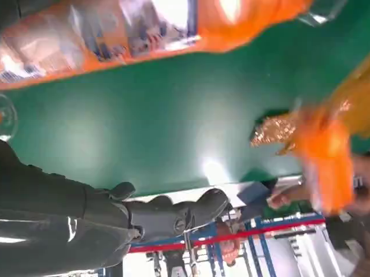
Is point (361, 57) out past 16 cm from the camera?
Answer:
Yes
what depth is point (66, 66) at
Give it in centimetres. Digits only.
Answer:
18.3
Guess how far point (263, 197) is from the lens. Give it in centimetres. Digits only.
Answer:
103.6
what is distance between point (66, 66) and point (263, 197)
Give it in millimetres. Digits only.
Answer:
990
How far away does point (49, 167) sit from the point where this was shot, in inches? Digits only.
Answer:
19.6
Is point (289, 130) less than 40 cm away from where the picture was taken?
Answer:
No
